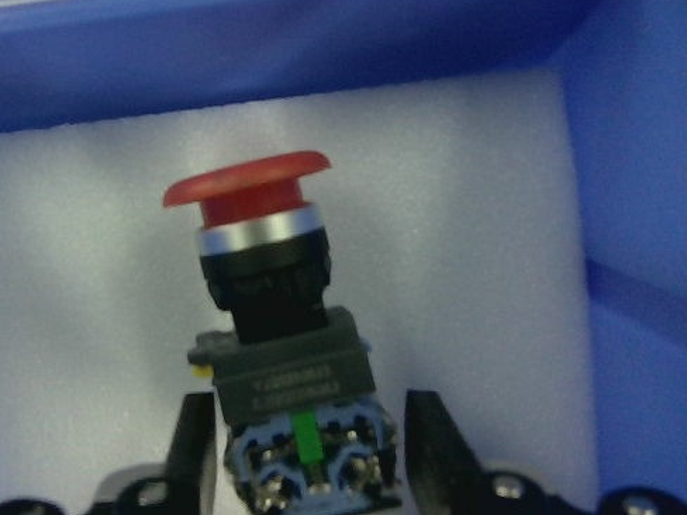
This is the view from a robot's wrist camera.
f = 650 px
### Quick one: fingertip distance to the red-capped button at (x=268, y=280)? A rough figure will do.
roughly 4 centimetres

